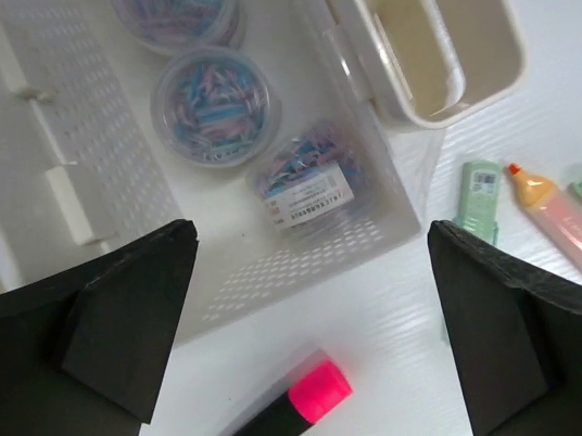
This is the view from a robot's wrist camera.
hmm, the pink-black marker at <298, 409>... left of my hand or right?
Left.
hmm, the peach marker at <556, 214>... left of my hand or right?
Right.
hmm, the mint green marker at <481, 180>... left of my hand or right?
Right.
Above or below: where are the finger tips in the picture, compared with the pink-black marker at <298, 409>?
Above.
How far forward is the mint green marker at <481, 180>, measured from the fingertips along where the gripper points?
8.1 centimeters.
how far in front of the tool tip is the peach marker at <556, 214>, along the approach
6.7 centimeters.
